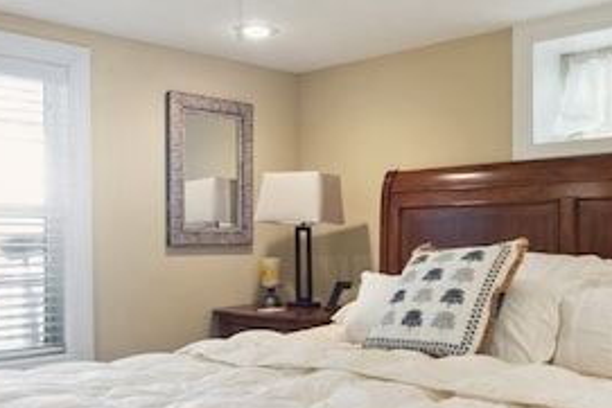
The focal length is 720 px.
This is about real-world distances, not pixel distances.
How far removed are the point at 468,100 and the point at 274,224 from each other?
54.3 inches

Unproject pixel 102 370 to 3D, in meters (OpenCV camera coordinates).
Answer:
(-0.61, 0.52, 2.27)

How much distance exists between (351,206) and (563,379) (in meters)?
2.56

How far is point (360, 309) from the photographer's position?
9.28 ft

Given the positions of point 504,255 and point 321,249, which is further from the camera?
point 321,249

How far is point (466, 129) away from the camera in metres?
3.68

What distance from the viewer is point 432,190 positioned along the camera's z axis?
368cm

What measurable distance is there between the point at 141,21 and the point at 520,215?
2.02 metres

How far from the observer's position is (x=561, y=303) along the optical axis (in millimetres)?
2377

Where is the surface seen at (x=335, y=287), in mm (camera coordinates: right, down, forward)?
(185, 490, 4156)

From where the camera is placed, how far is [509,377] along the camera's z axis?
1.84 m

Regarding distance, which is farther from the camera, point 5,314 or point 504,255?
point 5,314

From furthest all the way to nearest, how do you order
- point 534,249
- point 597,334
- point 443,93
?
point 443,93, point 534,249, point 597,334

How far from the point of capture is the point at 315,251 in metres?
4.44

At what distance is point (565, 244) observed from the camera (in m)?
3.08

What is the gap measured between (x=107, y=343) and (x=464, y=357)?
2185 mm

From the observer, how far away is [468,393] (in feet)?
5.81

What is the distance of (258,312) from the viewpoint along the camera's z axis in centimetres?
391

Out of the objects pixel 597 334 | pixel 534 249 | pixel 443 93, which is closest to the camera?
pixel 597 334

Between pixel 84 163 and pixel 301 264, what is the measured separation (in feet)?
4.49

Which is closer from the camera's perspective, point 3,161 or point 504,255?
point 504,255

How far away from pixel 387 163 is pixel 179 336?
1.50 metres

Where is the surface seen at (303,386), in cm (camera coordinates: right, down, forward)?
(0, 50, 193)
